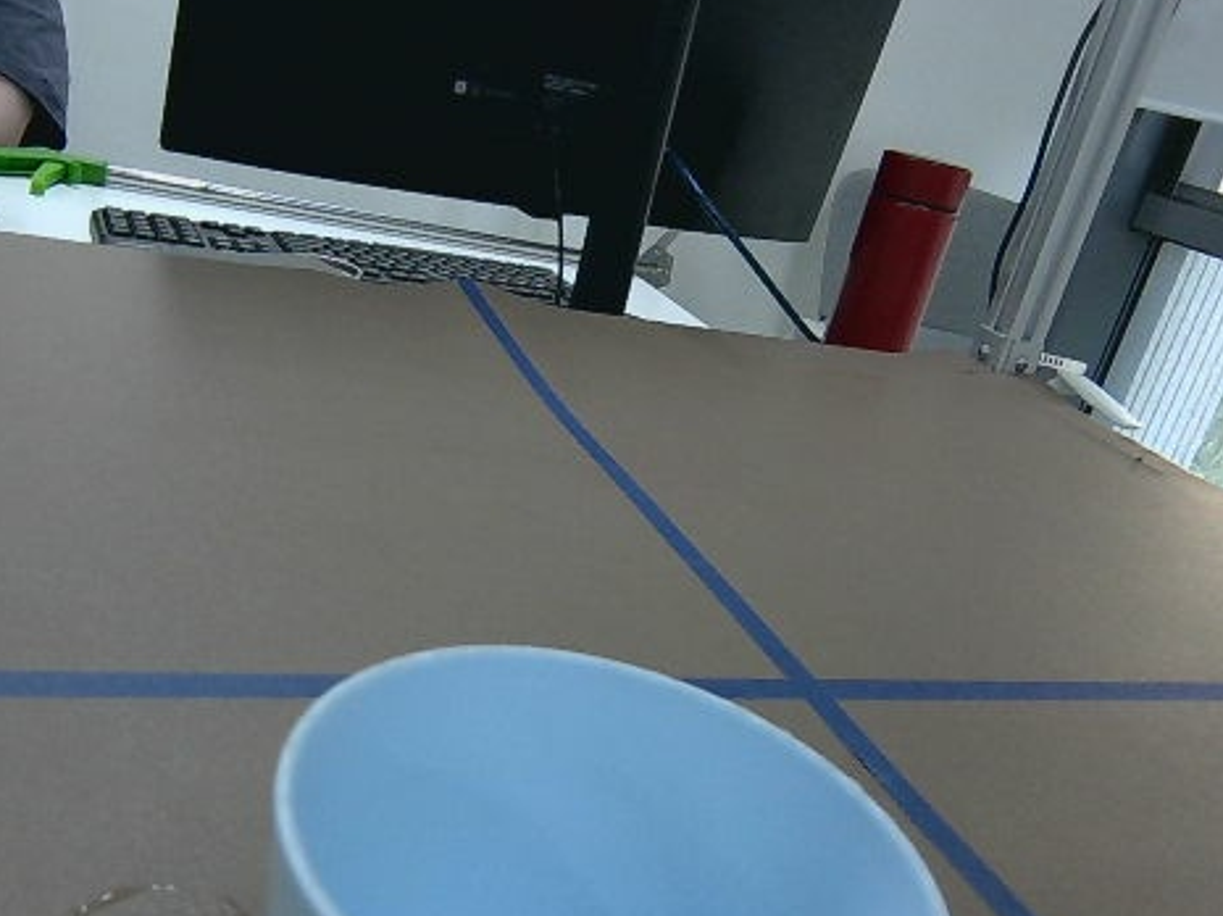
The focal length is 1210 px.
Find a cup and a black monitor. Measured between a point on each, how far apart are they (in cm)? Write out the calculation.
Cup: pixel (579, 901), depth ≈ 20.9 cm
Black monitor: pixel (469, 38), depth ≈ 77.0 cm
Difference in the image plane ≈ 36.5 cm
Depth difference = 77.0 - 20.9 = 56.1 cm
Distance = sqrt(difference in the image plane^2 + depth difference^2) = sqrt(36.5^2 + 56.1^2) = 66.9 cm
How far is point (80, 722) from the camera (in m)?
0.272
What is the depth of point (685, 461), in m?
0.520
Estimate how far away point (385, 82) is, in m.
0.760
